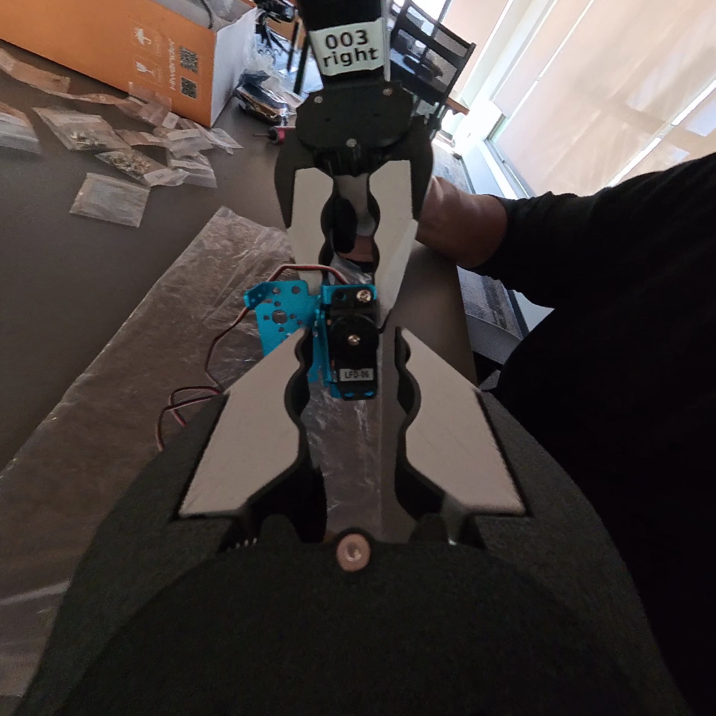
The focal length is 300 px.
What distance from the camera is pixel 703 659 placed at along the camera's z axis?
0.536 ft

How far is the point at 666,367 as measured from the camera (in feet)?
0.705

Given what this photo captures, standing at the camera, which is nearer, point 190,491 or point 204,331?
point 190,491

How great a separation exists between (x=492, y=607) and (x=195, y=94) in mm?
486

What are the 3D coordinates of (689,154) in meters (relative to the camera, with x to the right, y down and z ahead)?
(1.724, -1.057, 1.561)

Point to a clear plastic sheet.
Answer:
[154, 349]

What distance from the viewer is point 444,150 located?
14.500 ft

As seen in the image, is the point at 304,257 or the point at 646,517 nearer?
the point at 304,257

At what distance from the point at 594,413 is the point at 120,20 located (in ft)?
1.850

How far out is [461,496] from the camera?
2.54 inches

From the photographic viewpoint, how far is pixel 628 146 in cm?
194.6

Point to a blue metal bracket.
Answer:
(279, 314)

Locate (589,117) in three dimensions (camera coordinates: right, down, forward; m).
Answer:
(1.822, -1.892, 2.365)

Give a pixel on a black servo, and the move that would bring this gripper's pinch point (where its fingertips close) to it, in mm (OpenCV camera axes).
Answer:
(352, 341), offset (-2, 7, -27)

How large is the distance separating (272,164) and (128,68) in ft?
0.520

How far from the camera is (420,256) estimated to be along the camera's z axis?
1.318 feet

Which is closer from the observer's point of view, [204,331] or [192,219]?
[204,331]

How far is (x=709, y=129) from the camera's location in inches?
59.64

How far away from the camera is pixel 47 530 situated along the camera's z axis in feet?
0.395

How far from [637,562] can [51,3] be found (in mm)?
659
